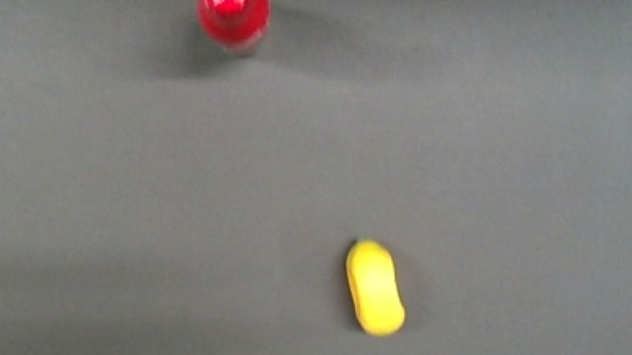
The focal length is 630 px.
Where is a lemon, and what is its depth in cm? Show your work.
Pixel: (375, 288)
Endpoints: (363, 239), (385, 336)
Size in pixels = √((385 − 363)² + (336 − 239)²) = 99 px
Real size ≈ 8.7 cm
Distance from the camera = focal length × real size ÷ size in pixels = 630 × 8.7 ÷ 99 = 55.4 cm
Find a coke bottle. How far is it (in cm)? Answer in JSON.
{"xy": [233, 7], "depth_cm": 38.0}
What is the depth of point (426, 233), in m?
0.58
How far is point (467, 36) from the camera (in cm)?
55.9
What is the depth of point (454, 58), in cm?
56.2
